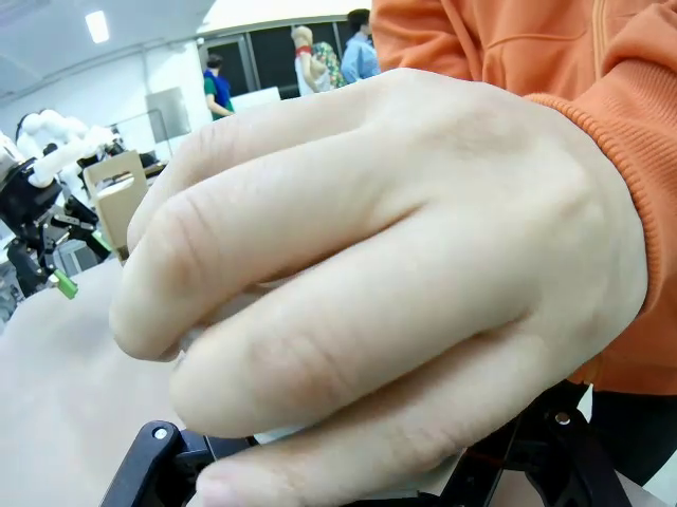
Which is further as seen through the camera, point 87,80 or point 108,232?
point 87,80

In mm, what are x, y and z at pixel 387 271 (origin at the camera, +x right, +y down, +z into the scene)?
(8, 2, 61)

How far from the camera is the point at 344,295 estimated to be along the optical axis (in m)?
0.061

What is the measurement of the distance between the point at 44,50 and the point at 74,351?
5.210m

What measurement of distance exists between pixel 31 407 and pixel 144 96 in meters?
6.199

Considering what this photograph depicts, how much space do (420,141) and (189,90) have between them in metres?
6.567

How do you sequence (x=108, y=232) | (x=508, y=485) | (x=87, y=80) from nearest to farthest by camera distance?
(x=508, y=485), (x=108, y=232), (x=87, y=80)

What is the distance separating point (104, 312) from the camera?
1.768ft

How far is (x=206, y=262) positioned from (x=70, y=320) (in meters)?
0.644

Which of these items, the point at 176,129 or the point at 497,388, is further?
the point at 176,129

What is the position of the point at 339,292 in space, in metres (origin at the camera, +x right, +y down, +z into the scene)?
(0.000, 0.005, 0.061)

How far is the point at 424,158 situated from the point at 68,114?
6.592 meters

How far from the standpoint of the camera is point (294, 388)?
0.195 ft

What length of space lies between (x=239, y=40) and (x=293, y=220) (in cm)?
682.9

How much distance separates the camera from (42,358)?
0.439 meters

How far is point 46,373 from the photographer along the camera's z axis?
1.314 feet

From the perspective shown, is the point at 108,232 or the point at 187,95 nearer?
the point at 108,232

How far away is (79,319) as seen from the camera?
1.752ft

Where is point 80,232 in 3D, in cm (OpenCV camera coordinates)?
(-35.3, -3.8, 44.5)

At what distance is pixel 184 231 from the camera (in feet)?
0.207

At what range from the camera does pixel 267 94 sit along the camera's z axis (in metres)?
4.732

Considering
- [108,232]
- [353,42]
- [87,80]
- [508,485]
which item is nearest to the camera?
[508,485]

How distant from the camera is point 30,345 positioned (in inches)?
18.75
